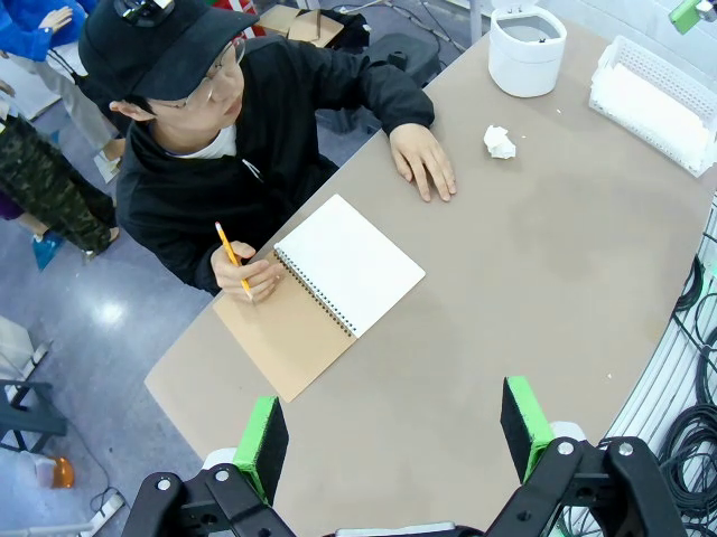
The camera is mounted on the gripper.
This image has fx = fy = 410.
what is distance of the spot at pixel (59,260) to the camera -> 189.3 centimetres.
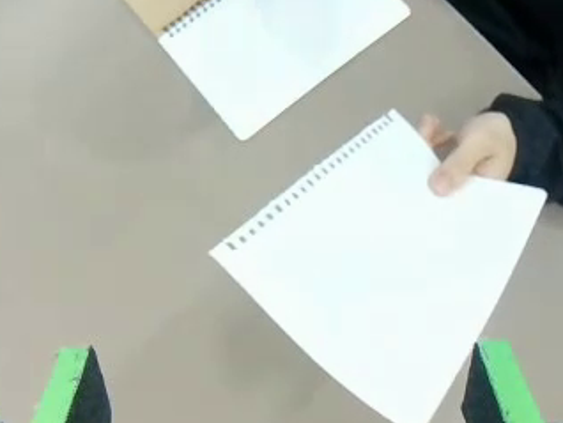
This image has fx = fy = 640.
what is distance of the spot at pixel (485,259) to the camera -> 38.7 centimetres.
